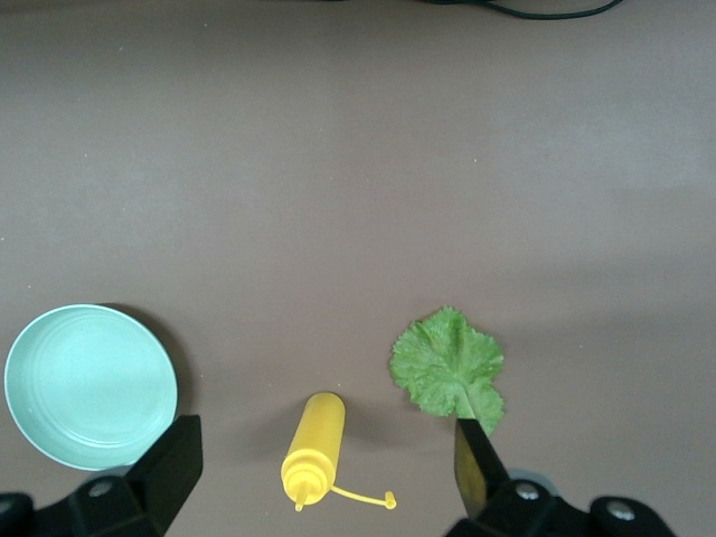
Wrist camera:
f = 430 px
Prompt: To get the lettuce leaf sliding away from the yellow bottle near 309,467, which side of it do I hit, left or right, camera view?
A. right
B. left
Response: B

Prompt: In the camera's image, would moving the lettuce leaf straight to the left head it toward the yellow bottle near 309,467?
A. no
B. yes
Response: B

Prompt: If you crop this photo a little at a time from the bottom edge, which of the lettuce leaf or the yellow bottle near 309,467 gets cut off first?
A. the yellow bottle
B. the lettuce leaf
Response: A

